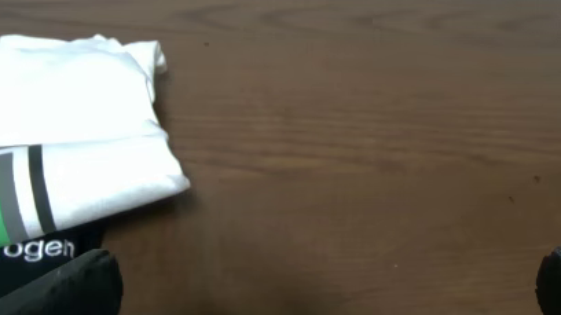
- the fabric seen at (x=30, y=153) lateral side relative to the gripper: left
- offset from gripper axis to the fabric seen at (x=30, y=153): 15.0 cm left; 4.3 cm down
